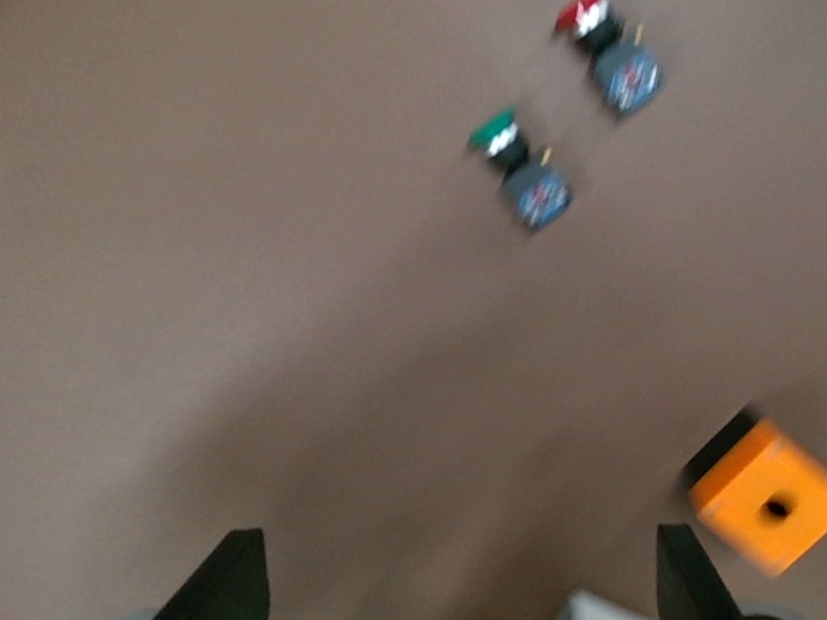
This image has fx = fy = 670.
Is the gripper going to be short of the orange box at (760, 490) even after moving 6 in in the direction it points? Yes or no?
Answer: Yes.
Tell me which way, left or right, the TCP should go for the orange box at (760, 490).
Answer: Right.
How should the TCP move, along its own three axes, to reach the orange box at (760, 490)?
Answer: Right 7.5 in, down 4.3 in, forward 11.3 in.
